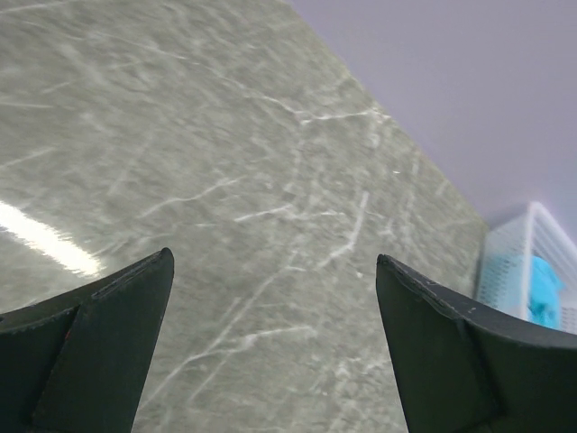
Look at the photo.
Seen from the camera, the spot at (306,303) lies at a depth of 17 in.
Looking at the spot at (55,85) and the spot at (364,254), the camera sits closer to the spot at (55,85).
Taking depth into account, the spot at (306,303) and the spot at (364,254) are 5 in apart.
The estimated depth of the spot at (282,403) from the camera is 15 in.
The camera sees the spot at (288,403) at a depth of 15 in.
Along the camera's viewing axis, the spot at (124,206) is 13 in out.
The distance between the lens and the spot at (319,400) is 16 in.
